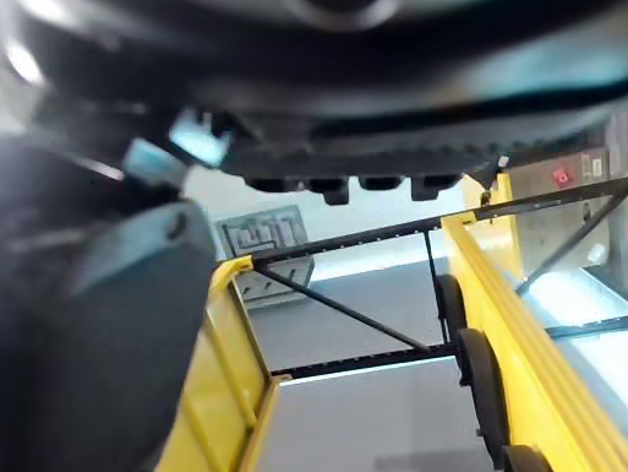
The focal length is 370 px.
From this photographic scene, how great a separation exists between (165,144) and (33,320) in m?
0.03

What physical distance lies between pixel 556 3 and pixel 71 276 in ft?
0.21

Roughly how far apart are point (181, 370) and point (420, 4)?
71 millimetres

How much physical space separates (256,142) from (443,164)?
4.2 cm

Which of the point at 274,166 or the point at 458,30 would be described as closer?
the point at 458,30

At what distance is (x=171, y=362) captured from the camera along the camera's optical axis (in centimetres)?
6.8

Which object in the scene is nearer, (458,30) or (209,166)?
(458,30)

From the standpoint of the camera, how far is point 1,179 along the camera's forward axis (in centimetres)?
4.3

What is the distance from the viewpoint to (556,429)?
1.248ft

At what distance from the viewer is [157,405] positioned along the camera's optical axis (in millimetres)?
67

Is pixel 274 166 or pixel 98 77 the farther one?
pixel 274 166

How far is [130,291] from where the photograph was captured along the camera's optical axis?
60 mm

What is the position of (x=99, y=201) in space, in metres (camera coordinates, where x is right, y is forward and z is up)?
(-0.028, 0.049, 0.004)

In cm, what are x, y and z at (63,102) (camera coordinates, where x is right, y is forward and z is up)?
(-3.4, 5.1, 1.8)

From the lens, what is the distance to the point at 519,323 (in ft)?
1.63

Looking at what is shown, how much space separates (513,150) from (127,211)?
0.06 meters

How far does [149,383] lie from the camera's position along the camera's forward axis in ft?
0.21

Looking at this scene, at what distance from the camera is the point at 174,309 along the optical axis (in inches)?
2.64

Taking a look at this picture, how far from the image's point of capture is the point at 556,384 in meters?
0.39

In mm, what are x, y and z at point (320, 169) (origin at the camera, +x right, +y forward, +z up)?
(2, 88, 15)
